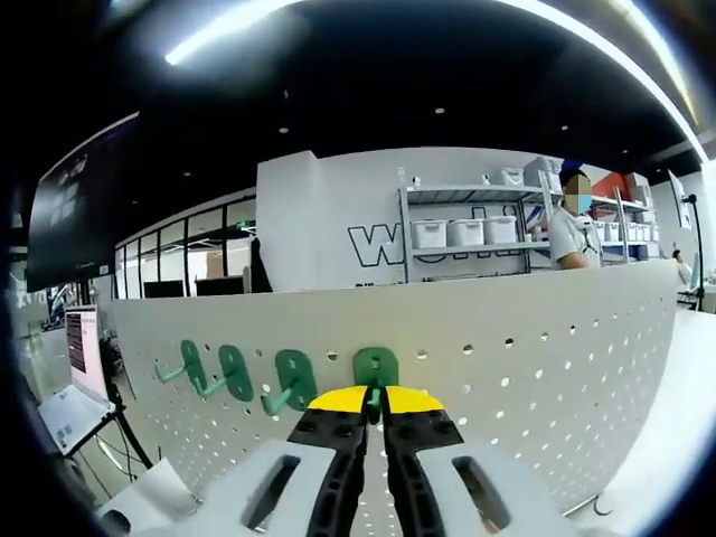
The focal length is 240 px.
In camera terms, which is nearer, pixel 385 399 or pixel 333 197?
pixel 385 399

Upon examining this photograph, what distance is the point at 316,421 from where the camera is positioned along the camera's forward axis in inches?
2.75

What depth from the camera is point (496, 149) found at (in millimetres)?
2438

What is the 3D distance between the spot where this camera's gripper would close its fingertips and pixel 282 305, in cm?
7.4

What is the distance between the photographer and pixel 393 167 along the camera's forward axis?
2.538 meters

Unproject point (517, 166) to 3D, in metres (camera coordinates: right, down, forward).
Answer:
(1.871, -1.404, 2.398)

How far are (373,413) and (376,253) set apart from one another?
2532mm

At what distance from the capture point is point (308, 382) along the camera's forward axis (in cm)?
13.0

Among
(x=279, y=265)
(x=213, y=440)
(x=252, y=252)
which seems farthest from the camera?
(x=279, y=265)

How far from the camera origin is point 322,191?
8.498ft

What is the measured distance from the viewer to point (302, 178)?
8.307 feet

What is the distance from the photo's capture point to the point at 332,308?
0.416ft

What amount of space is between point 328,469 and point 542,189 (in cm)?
272.9

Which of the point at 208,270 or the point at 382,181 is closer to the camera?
the point at 382,181

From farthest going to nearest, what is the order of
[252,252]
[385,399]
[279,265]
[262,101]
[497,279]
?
[279,265], [252,252], [262,101], [497,279], [385,399]

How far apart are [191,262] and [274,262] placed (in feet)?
7.711

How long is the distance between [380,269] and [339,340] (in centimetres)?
249.4

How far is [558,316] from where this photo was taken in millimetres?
111

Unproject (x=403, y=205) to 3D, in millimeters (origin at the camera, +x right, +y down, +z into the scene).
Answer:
(266, -597, 1959)

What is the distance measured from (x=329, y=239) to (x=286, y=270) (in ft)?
1.939

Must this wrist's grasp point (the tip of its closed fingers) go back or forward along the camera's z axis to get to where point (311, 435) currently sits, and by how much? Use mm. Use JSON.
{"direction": "back", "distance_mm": 67}

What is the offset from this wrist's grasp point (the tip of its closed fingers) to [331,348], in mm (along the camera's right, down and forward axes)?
(-34, -14, 0)

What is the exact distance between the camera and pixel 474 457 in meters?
0.046

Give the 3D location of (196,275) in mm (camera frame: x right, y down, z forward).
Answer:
(-3157, 15, 3394)

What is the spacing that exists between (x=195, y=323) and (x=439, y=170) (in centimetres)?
281.3

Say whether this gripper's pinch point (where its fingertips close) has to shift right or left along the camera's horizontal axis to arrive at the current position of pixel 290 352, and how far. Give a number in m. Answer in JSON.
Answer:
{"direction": "left", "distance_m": 0.060}

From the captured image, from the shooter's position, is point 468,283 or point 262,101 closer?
point 468,283
